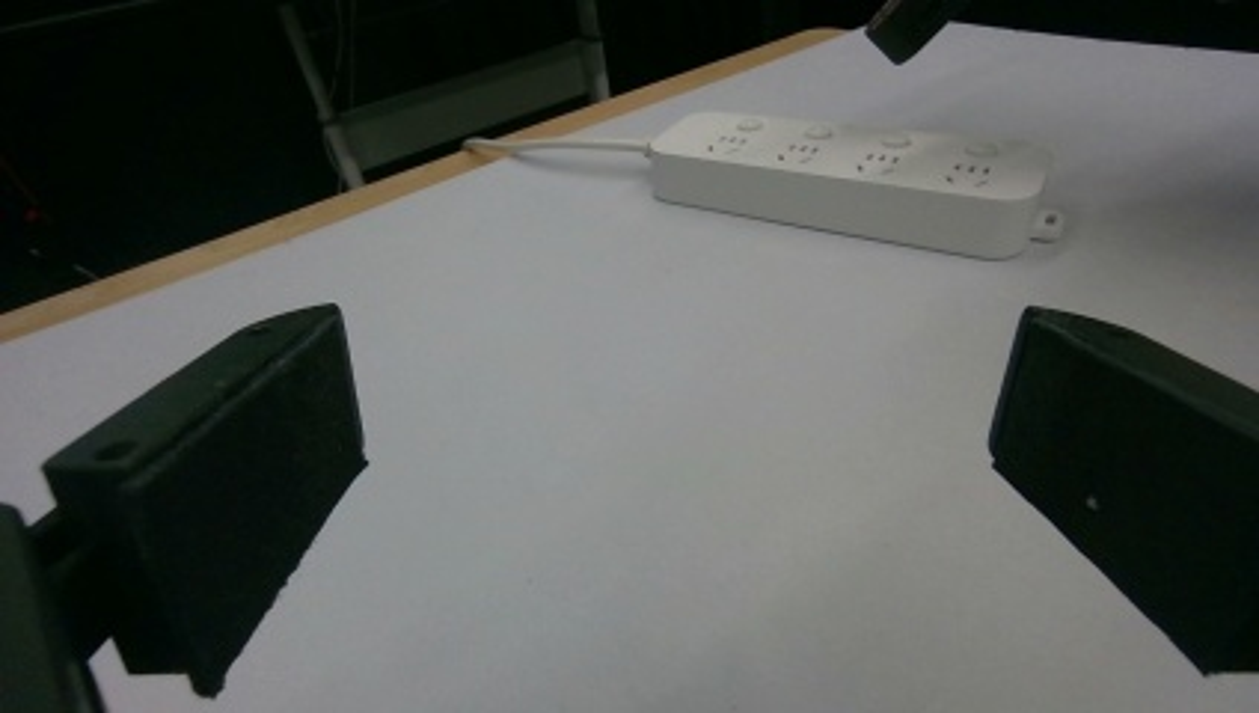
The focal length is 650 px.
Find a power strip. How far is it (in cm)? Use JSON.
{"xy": [936, 191], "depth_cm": 29.8}
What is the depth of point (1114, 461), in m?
0.073
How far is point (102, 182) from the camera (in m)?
1.596
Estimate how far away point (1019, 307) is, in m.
0.274
